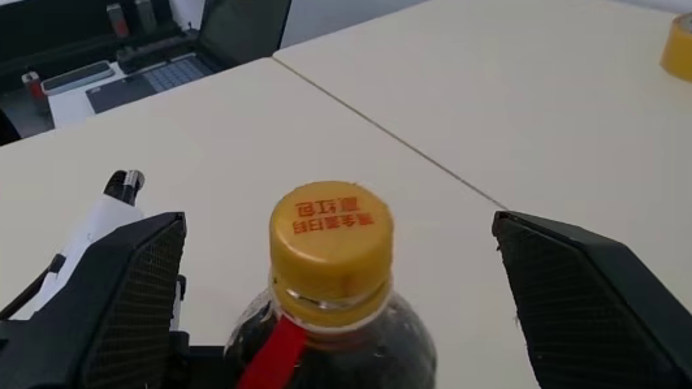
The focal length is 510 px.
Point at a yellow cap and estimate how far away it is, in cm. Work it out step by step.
Location: (329, 225)
Edge pixels: (331, 181), (331, 325)
Span in the image = 325 - 181 = 144 px
Physical span ≈ 3.1 cm
Distance from the camera = focal length * physical span / span in the image = 510 * 3.1 / 144 = 11.0 cm
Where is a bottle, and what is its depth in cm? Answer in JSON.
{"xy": [359, 384], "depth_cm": 12.9}
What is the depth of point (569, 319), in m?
0.077
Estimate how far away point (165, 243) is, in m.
0.091
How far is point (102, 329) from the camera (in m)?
0.065
